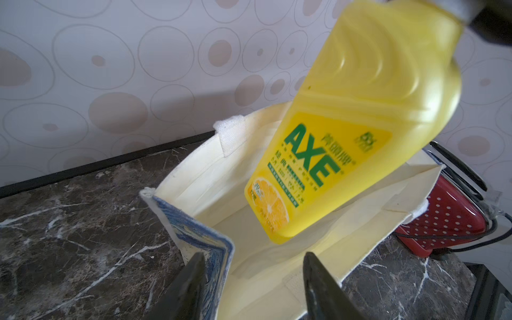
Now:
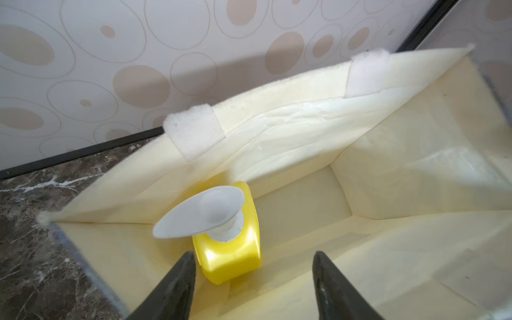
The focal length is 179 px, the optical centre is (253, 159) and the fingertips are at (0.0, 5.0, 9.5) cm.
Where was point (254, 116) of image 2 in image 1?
[262, 126]
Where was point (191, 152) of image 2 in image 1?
[228, 150]
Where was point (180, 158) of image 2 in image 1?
[221, 153]
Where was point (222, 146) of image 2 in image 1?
[241, 148]
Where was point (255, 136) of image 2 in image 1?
[257, 143]
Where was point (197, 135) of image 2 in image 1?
[234, 136]
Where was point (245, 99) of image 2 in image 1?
[260, 113]
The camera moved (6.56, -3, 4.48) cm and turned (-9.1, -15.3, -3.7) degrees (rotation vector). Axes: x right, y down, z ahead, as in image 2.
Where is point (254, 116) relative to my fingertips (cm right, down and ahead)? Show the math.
Match in image 1: (262, 126)
Lens distortion: small
With the camera's turn undone = (262, 126) rotated by (9.1, 15.3, 3.7) degrees = (317, 95)
Disparity in x = 317 - 254 = 63 px
Pixels from centre = 317 - 253 = 64 px
Depth = (focal length * move right - pixels from centre * move ahead) / disparity = (179 * 6.56 - 64 * 4.48) / 63 = (1174.24 - 286.72) / 63 = 887.52 / 63 = 14.1 cm
Right of the camera ~ 0.0 cm
Down from the camera ~ -3.1 cm
From the fingertips = (right, down, depth) - fingertips = (0.0, -3.1, 14.1) - (0.0, 5.0, 9.5) = (0.0, -8.1, 4.6) cm
Is that point where the fingertips would close? no
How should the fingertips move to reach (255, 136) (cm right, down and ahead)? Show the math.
Match in image 1: (257, 143)
Lens distortion: small
With the camera's turn undone = (257, 143) rotated by (9.1, 15.3, 3.7) degrees = (309, 114)
Disparity in x = 309 - 255 = 54 px
Pixels from centre = 309 - 253 = 56 px
Depth = (focal length * move right - pixels from centre * move ahead) / disparity = (179 * 6.56 - 56 * 4.48) / 54 = (1174.24 - 250.88) / 54 = 923.36 / 54 = 17.1 cm
Right of the camera ~ 0.1 cm
Down from the camera ~ -2.0 cm
From the fingertips = (right, down, depth) - fingertips = (0.1, -2.0, 17.1) - (0.0, 5.0, 9.5) = (0.1, -7.0, 7.6) cm
Is that point where the fingertips would close? no
